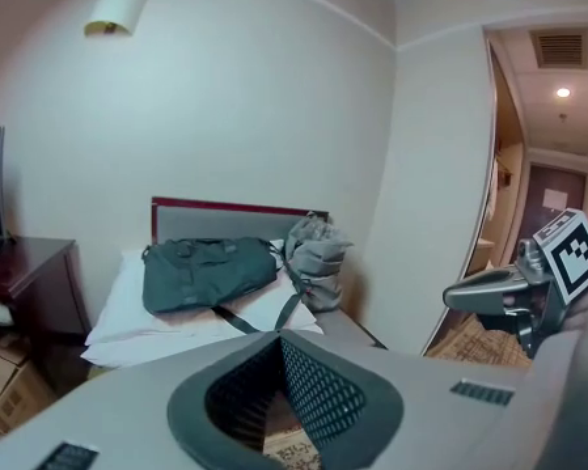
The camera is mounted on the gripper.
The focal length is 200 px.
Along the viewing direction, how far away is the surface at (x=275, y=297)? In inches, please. 27.4 inches.
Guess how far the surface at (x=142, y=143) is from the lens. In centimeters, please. 62.9 centimeters.
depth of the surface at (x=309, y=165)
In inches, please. 40.1 inches.
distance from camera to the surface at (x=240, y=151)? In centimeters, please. 83.2 centimeters.
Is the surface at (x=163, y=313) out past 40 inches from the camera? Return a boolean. False
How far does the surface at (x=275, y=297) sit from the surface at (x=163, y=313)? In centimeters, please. 37.8 centimeters.
